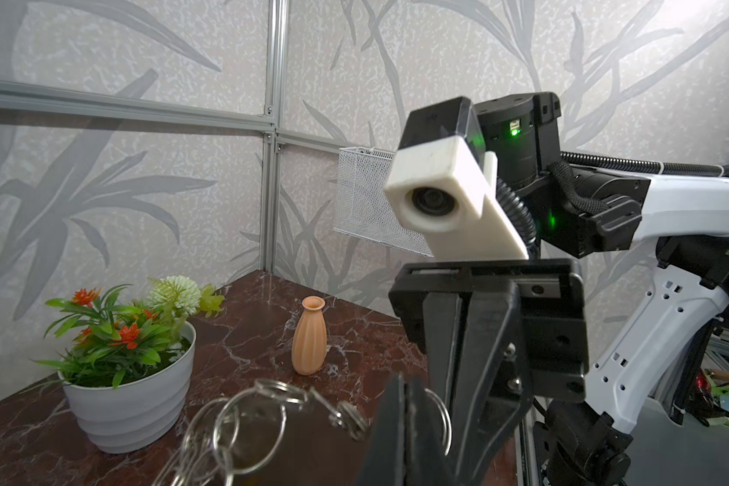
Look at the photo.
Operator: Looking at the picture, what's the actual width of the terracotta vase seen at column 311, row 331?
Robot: It's about 5.4 cm across.
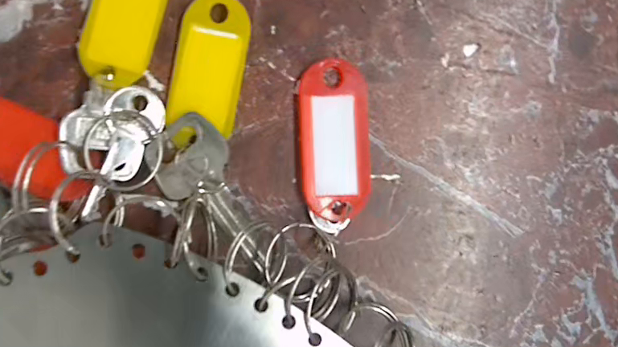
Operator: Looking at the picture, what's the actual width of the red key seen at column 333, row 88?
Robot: It's about 2.2 cm across.
